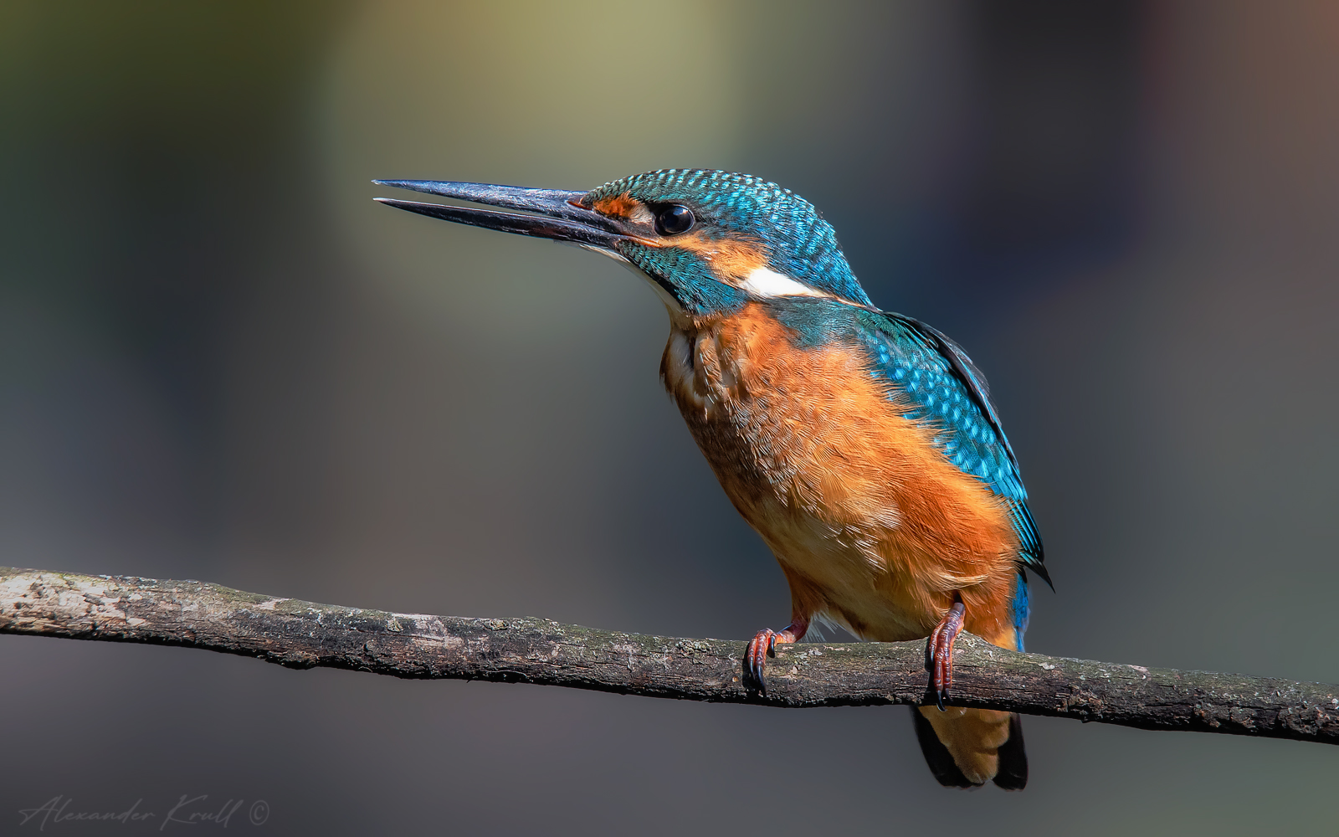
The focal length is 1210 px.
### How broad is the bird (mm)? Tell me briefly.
A grasp on the bird requires a jaw opening of about 46 millimetres.

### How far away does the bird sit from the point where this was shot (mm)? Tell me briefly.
From the lens, the bird is about 202 millimetres away.

